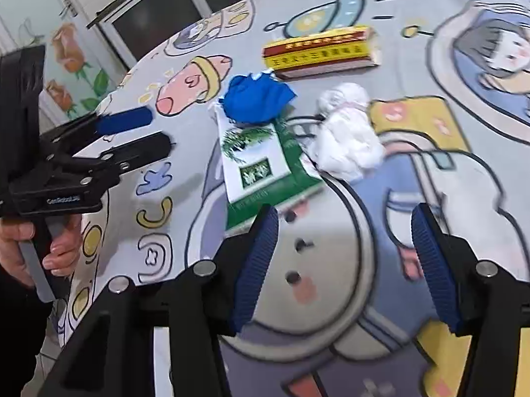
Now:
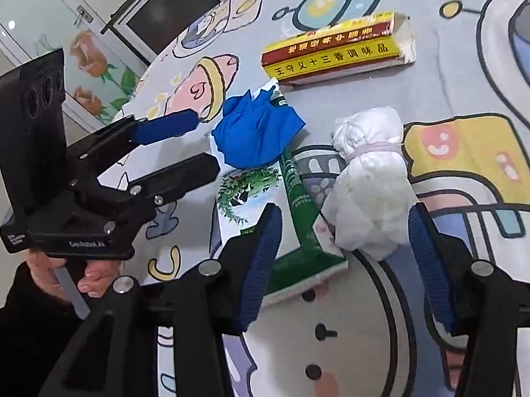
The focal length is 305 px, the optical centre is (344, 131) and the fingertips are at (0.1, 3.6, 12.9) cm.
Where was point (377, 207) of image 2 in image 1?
[349, 142]
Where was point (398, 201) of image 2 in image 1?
[365, 139]
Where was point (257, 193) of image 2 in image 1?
[253, 144]
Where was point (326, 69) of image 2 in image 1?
[313, 64]
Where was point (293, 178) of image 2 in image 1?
[285, 129]
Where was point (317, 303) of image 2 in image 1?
[296, 222]
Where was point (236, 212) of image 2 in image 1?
[236, 155]
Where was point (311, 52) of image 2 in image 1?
[303, 49]
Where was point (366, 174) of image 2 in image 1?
[342, 120]
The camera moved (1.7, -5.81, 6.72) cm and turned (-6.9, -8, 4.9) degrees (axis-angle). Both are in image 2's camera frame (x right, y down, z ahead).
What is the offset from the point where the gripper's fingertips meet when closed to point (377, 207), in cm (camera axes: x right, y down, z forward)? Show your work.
In image 1: (349, 142)
Lens distortion: small
Corrected for the turn = (349, 142) rotated by (6.9, 8, -4.9) degrees = (391, 103)
Shift in y = 103 - 207 = -104 px
Pixels from centre = 103 - 131 = -28 px
Depth = (focal length * move down - pixels from centre * move ahead) / shift = (305 * (-5.81) - (-28) * 6.72) / (-104) = (-1772.05 - (-188.16)) / (-104) = -1583.89 / (-104) = 15.2 cm
Right of the camera = (x - centre x) * depth / focal length = (377 - 344) * 15.2 / 305 = 1.6 cm
Down from the camera = (y - centre y) * depth / focal length = (207 - 131) * 15.2 / 305 = 3.8 cm
From the fingertips = (right, down, depth) - fingertips = (1.6, 3.8, 15.2) - (0.1, 3.6, 12.9) = (1.5, 0.2, 2.3) cm
Between the fingers? no
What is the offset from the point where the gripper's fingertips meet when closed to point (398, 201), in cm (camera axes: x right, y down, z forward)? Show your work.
In image 1: (365, 139)
Lens distortion: small
Corrected for the turn = (365, 139) rotated by (6.9, 8, -4.9) degrees = (408, 98)
Shift in y = 98 - 201 = -103 px
Pixels from centre = 98 - 131 = -33 px
Depth = (focal length * move down - pixels from centre * move ahead) / shift = (305 * (-5.81) - (-33) * 6.72) / (-103) = (-1772.05 - (-221.76)) / (-103) = -1550.29 / (-103) = 15.1 cm
Right of the camera ~ 2.7 cm
Down from the camera ~ 3.6 cm
From the fingertips = (right, down, depth) - fingertips = (2.7, 3.6, 15.1) - (0.1, 3.6, 12.9) = (2.6, 0.0, 2.2) cm
Between the fingers? no
